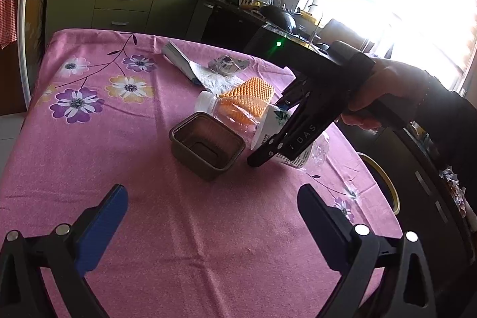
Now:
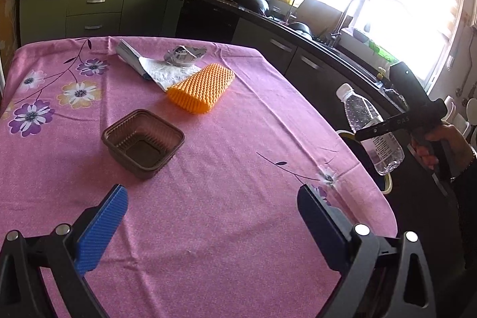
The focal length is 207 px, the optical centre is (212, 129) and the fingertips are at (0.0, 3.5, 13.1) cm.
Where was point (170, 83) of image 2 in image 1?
[219, 91]
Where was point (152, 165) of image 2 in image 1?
[222, 166]
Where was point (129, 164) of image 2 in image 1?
[197, 164]
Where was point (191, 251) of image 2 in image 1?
[250, 249]
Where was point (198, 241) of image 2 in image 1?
[255, 240]
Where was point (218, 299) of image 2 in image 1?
[271, 293]
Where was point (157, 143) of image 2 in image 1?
[216, 147]
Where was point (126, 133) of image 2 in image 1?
[185, 134]
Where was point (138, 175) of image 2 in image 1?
[203, 175]
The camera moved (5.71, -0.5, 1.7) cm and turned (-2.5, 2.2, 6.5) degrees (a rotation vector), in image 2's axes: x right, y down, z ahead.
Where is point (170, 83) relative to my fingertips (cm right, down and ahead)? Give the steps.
Same point in image 1: (219, 91)
Lens distortion: small
Corrected for the turn = (219, 91) rotated by (2.5, -2.2, -6.5) degrees = (206, 82)
Disparity in x = 206 - 170 = 36 px
Pixels from centre = 206 - 212 = -6 px
Depth = (focal length * move right - pixels from centre * move ahead) / disparity = (207 * 5.71 - (-6) * 1.7) / 36 = (1181.97 - (-10.2)) / 36 = 1192.17 / 36 = 33.1 cm
Right of the camera ≈ -6.8 cm
Down from the camera ≈ -7.6 cm
From the fingertips = (right, down, depth) - fingertips = (-6.8, -7.6, 33.1) - (0.0, 3.5, 13.1) = (-6.8, -11.1, 20.0) cm
Between the fingers? no
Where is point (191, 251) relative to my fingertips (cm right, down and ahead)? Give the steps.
Same point in image 1: (250, 249)
Lens distortion: too large to triangulate
Depth ≈ 15.0 cm
Right of the camera ≈ -1.7 cm
Down from the camera ≈ 10.1 cm
From the fingertips = (right, down, depth) - fingertips = (-1.7, 10.1, 15.0) - (0.0, 3.5, 13.1) = (-1.7, 6.6, 1.9) cm
Between the fingers? no
